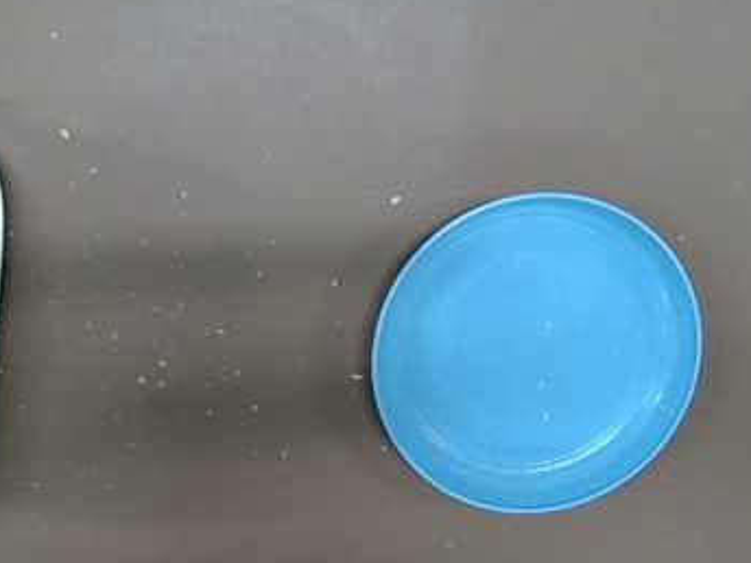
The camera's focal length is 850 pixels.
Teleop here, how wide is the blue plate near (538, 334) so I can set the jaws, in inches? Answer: 7.9
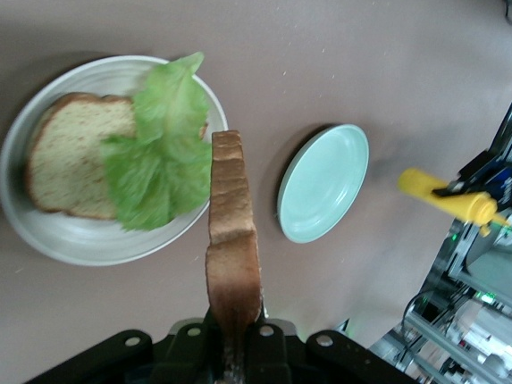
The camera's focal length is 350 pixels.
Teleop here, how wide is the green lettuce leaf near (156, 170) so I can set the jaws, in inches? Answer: 3.5
